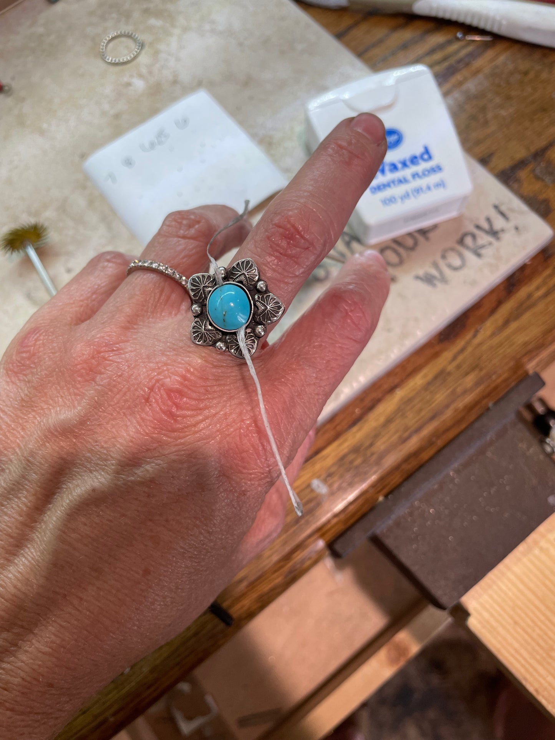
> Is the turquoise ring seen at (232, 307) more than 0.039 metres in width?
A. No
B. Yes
A
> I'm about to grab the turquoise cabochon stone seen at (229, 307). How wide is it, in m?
0.011 metres.
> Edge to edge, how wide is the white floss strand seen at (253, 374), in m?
0.001 metres.
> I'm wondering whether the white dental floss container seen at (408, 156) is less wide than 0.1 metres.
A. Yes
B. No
A
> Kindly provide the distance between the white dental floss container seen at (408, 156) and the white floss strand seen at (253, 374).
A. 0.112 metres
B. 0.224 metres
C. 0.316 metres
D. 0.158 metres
A
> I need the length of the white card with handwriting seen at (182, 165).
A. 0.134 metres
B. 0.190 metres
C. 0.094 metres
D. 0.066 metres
D
